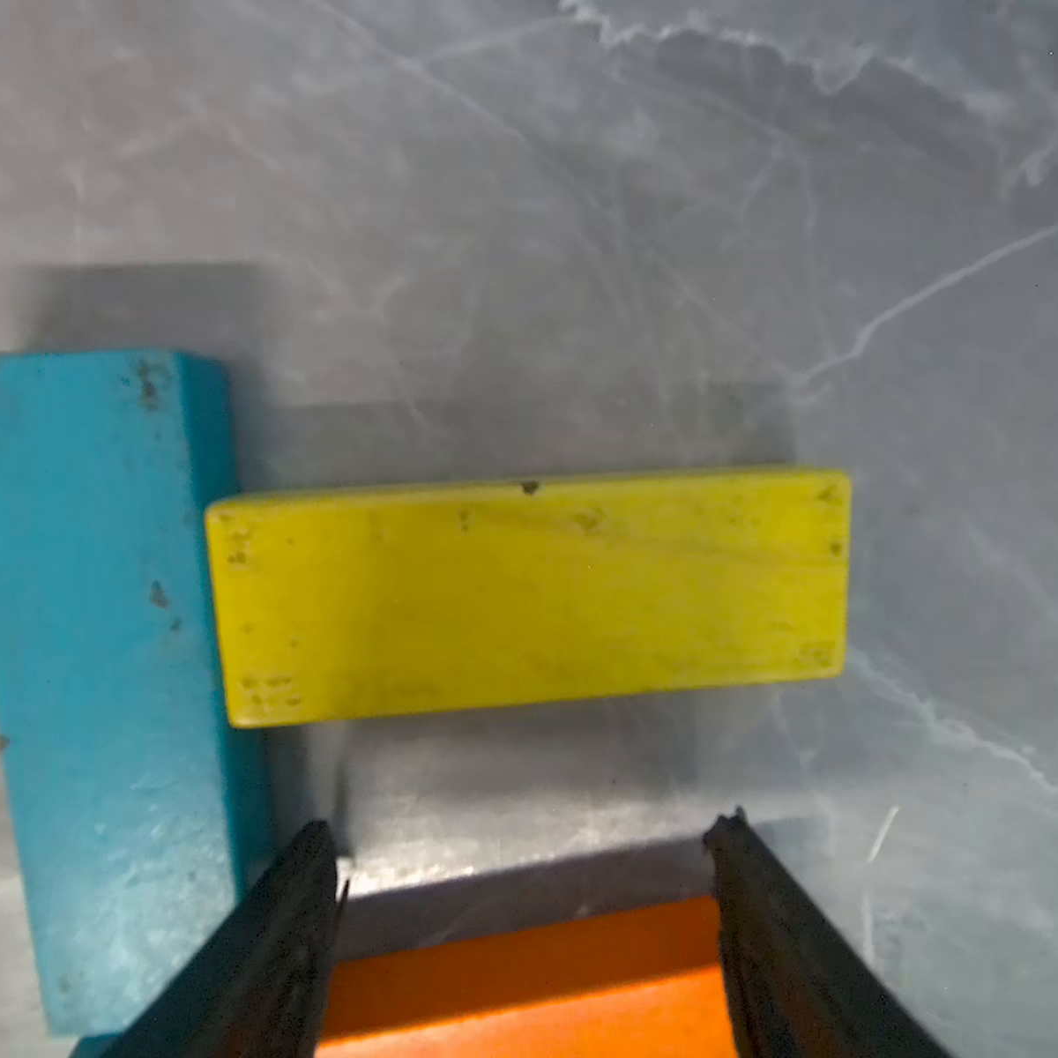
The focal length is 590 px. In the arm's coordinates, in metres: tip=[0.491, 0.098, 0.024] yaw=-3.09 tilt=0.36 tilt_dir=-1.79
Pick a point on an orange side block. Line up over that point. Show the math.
Orange side block: at (613, 982)
Where the gripper would land: (526, 818)
Offset right in the picture ≈ 0.014 m
Offset up in the picture ≈ -0.022 m
Picture right, in the arm's axes = (cos(yaw), sin(yaw)) = (cos(-3.09), sin(-3.09)) = (-0.999, -0.052)
Picture up, in the arm's axes = (-sin(yaw), cos(yaw)) = (0.052, -0.999)
Move = offset right × picture right + offset up × picture up = 0.014 × (-0.999, -0.052) + (-0.022) × (0.052, -0.999) = (-0.015, 0.021) m
New position = tip + move = (0.491, 0.098) + (-0.015, 0.021) = (0.476, 0.119) m
Distance to move = √((-0.015)² + 0.021²) = 0.026 m
Lined up before moving (within 0.02 m)? 0.026 ≥ 0.02, so no
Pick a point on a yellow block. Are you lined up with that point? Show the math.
Yellow block: at (495, 592)
Where the gripper would land: (526, 818)
Offset right in the picture ≈ -0.006 m
Offset up in the picture ≈ 0.041 m
Picture right, in the arm's axes = (cos(yaw), sin(yaw)) = (cos(-3.09), sin(-3.09)) = (-0.999, -0.052)
Picture up, in the arm's axes = (-sin(yaw), cos(yaw)) = (0.052, -0.999)
Move = offset right × picture right + offset up × picture up = -0.006 × (-0.999, -0.052) + 0.041 × (0.052, -0.999) = (0.008, -0.041) m
New position = tip + move = (0.491, 0.098) + (0.008, -0.041) = (0.499, 0.057) m
Distance to move = √(0.008² + (-0.041)²) = 0.042 m
Lined up (within 0.02 m)? 0.042 ≥ 0.02, so no
